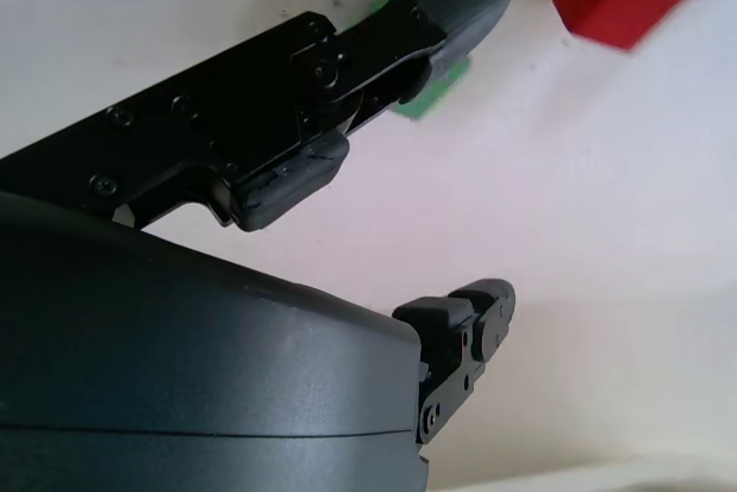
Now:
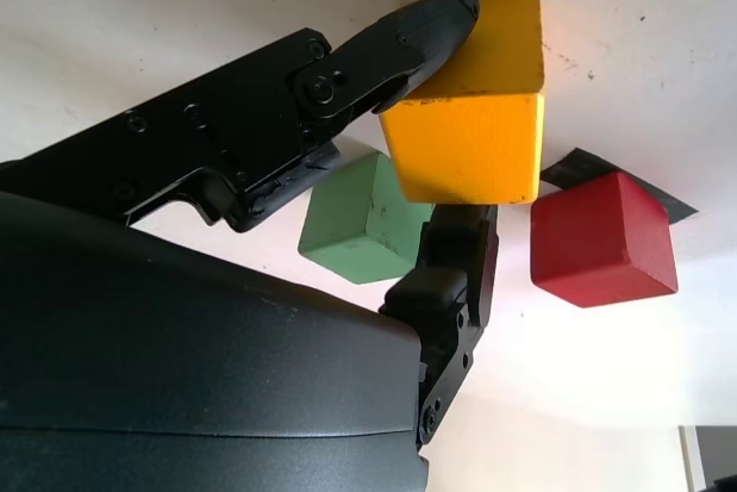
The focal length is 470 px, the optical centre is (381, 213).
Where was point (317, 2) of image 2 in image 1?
out of view
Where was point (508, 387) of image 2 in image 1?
[606, 273]
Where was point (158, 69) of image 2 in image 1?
out of view
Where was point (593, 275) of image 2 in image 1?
out of view
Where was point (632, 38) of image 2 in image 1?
out of view
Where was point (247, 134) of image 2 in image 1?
on the gripper
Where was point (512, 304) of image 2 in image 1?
[571, 140]
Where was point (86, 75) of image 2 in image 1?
[133, 4]
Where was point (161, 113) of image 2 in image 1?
on the gripper
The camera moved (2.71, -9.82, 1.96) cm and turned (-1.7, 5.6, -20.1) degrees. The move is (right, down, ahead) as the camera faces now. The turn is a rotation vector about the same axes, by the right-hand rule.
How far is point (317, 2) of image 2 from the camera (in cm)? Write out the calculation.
In image 1: out of view, so can't triangulate
Depth ≈ 16.2 cm
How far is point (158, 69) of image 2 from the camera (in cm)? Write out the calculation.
In image 1: out of view, so can't triangulate
Depth ≈ 20.1 cm
